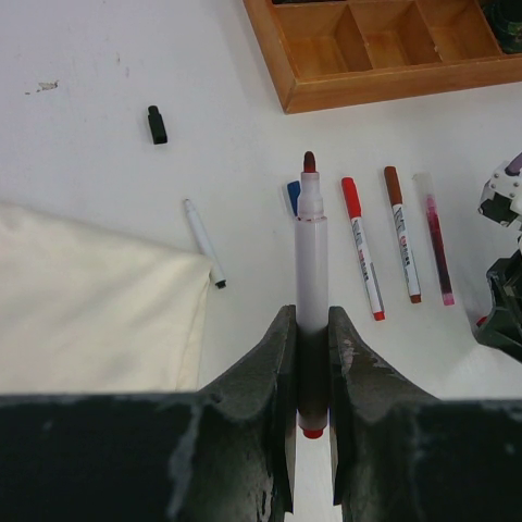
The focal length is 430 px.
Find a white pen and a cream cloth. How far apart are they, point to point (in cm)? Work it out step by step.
White pen: pixel (198, 228), depth ≈ 36.1 cm
Cream cloth: pixel (77, 307), depth ≈ 31.2 cm
Difference across the image ≈ 9.8 cm
Depth difference = 36.1 − 31.2 = 4.9 cm
Total distance = √(difference across the image² + depth difference²) = √(9.8² + 4.9²) = 11.0 cm
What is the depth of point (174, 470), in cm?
3.2
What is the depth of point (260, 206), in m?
0.390
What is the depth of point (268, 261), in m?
0.377
